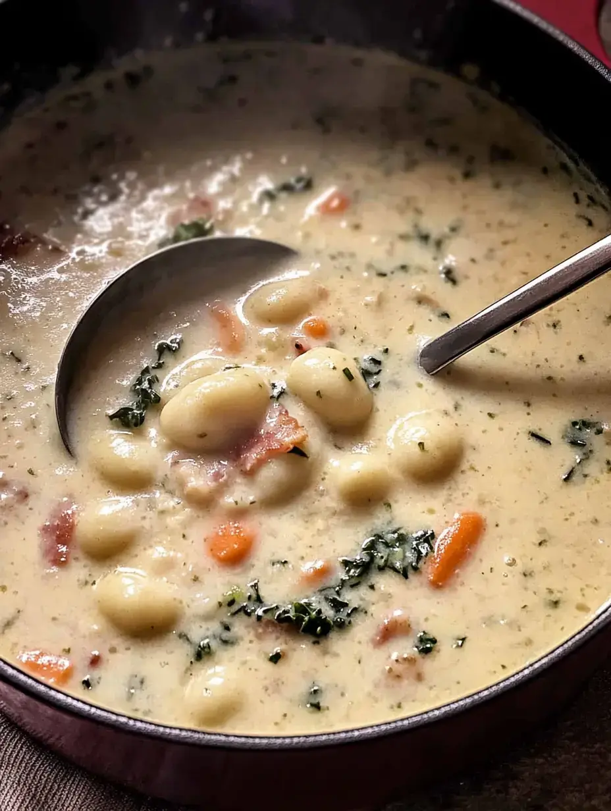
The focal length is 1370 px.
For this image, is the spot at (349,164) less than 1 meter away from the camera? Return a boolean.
True
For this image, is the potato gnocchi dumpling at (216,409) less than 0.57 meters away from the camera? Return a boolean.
True
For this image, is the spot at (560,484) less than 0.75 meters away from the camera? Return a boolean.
True
